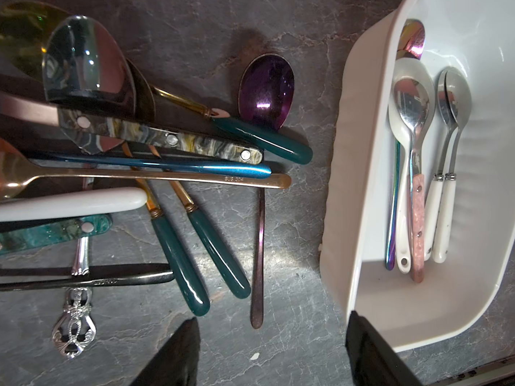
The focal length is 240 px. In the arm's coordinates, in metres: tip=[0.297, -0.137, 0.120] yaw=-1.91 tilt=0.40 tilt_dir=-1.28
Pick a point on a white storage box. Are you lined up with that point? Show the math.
White storage box: at (493, 32)
Going straight down, the gripper lands at: (231, 227)
Gap right in the image ≈ 0.209 m
Gap up in the image ≈ 0.141 m
Image right, in the arm's axes = (cos(yaw), sin(yaw)) = (cos(-1.91), sin(-1.91)) = (-0.333, -0.943)
Image up, in the arm's axes = (-sin(yaw), cos(yaw)) = (0.943, -0.333)
Move = gap right · image right + gap up · image up = 0.209 · (-0.333, -0.943) + 0.141 · (0.943, -0.333) = (0.063, -0.244) m
Target = tip + move = (0.297, -0.137) + (0.063, -0.244) = (0.360, -0.381) m
Length of the move = √(0.063² + (-0.244)²) = 0.252 m
Lined up (within 0.02 m)? 0.252 ≥ 0.02, so no
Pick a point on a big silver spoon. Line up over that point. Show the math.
Big silver spoon: at (457, 88)
Going straight down, the gripper lands at: (231, 227)
Gap right in the image ≈ 0.212 m
Gap up in the image ≈ 0.105 m
Image right, in the arm's axes = (cos(yaw), sin(yaw)) = (cos(-1.91), sin(-1.91)) = (-0.333, -0.943)
Image up, in the arm's axes = (-sin(yaw), cos(yaw)) = (0.943, -0.333)
Move = gap right · image right + gap up · image up = 0.212 · (-0.333, -0.943) + 0.105 · (0.943, -0.333) = (0.028, -0.235) m
Target = tip + move = (0.297, -0.137) + (0.028, -0.235) = (0.325, -0.372) m
Length of the move = √(0.028² + (-0.235)²) = 0.237 m
Lined up before the move (within 0.02 m)? 0.237 ≥ 0.02, so no
